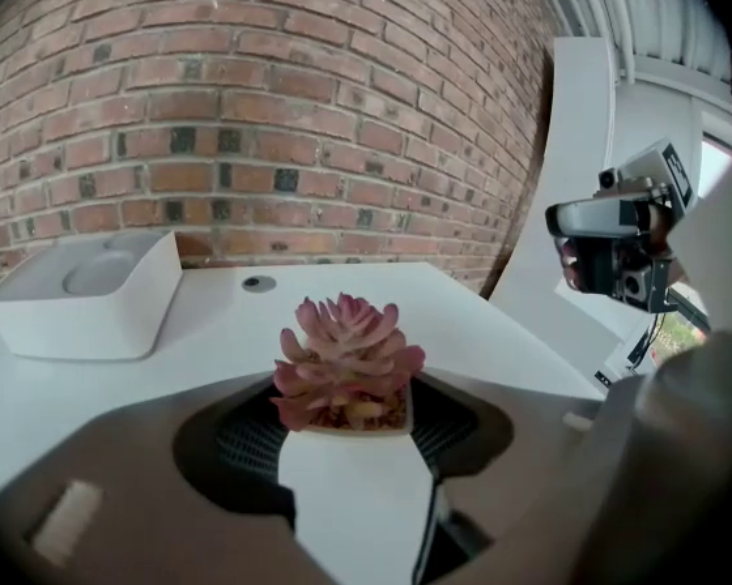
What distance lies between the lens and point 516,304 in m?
0.815

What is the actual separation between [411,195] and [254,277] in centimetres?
40.0

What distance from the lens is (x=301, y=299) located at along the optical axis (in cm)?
30.8

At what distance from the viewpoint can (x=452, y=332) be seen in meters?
0.321

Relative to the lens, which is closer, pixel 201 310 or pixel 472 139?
pixel 201 310

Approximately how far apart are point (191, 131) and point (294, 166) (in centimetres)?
18.4

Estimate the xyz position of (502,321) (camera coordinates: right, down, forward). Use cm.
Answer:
(29.1, 6.6, 38.0)

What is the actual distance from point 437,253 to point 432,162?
0.287 meters

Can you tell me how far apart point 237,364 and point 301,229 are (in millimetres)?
273

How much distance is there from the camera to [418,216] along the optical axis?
494 millimetres

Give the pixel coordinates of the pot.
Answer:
(347,413)

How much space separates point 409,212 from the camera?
47.3 centimetres

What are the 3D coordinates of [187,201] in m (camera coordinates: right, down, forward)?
(-0.293, -0.146, 0.230)

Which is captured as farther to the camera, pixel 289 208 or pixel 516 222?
pixel 516 222

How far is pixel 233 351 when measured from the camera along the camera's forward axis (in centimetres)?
19.4

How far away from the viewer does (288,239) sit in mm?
361

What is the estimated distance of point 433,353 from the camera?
27.0cm

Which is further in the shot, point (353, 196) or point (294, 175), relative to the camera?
point (353, 196)
